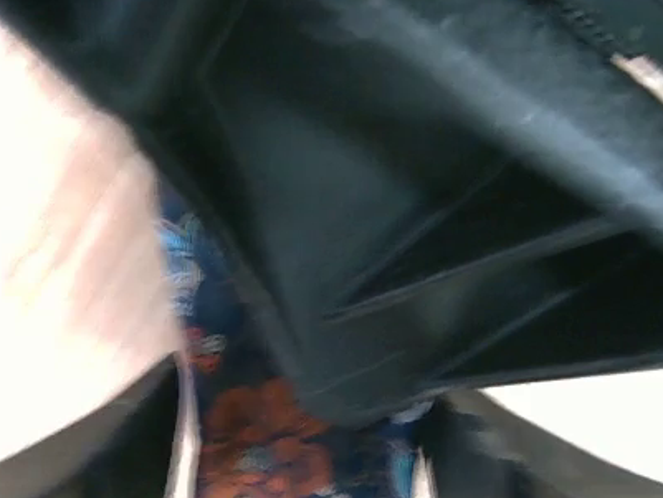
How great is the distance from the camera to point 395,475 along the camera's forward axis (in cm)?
12.7

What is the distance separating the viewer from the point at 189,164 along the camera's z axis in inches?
2.52

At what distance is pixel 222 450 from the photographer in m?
0.130

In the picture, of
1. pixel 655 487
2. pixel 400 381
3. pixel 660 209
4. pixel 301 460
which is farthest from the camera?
pixel 301 460

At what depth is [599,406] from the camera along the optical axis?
5.92 inches

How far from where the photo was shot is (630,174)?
0.050m

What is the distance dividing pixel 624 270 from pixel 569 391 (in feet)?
0.272

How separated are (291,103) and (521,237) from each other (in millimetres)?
26

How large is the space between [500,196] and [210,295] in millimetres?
77

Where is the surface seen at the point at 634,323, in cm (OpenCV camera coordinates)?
(3.4, 0.8, 7.4)

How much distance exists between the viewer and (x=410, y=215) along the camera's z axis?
0.253ft

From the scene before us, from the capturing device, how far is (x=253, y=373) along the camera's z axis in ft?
0.426

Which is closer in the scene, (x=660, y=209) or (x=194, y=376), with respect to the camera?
(x=660, y=209)

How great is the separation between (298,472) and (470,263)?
7.6 cm

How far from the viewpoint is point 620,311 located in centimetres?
7.5

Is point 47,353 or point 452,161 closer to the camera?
point 452,161

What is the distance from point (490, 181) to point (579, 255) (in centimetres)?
1.8

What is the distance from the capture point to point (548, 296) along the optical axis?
0.084m

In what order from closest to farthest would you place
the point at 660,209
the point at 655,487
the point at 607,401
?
the point at 660,209, the point at 655,487, the point at 607,401

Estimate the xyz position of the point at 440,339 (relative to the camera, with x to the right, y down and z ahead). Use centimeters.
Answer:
(1.6, 1.3, 9.3)

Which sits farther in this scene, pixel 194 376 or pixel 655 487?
pixel 194 376

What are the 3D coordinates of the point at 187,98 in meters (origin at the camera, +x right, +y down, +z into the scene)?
(-0.013, -0.014, 0.061)

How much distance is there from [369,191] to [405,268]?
0.039 feet
